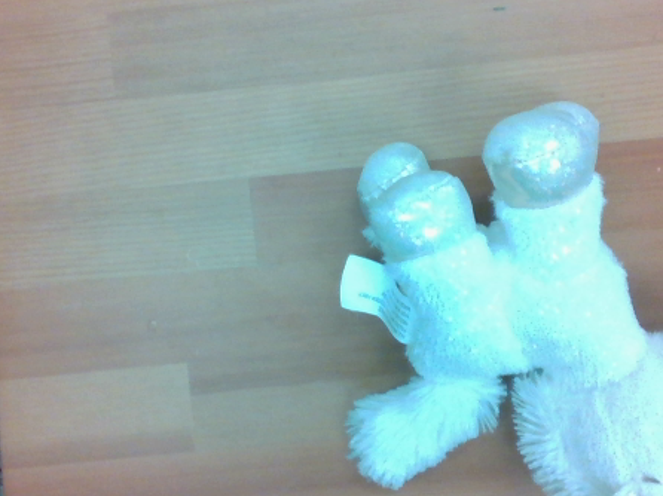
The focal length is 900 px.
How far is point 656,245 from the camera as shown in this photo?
40.9cm

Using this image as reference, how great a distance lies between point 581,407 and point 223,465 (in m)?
0.160

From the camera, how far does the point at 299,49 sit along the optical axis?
1.346 ft

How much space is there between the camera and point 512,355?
36.6 cm

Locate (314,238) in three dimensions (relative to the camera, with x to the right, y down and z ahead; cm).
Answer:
(-0.8, -0.4, 41.0)

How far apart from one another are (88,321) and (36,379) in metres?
0.035

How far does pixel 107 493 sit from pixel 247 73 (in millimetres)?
202

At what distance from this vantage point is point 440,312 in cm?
36.0

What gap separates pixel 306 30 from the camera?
41.1cm

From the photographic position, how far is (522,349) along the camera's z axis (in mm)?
367

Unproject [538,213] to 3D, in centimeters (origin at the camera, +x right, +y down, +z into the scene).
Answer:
(7.9, -1.3, 34.6)

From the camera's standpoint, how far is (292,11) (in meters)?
0.412

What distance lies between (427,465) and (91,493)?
15.2 centimetres

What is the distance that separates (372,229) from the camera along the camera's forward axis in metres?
0.360

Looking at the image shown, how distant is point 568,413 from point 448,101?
146 millimetres

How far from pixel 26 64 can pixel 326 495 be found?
24.0cm

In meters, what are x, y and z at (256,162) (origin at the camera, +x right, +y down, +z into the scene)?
(-0.034, -0.039, 0.410)

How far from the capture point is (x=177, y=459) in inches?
16.19
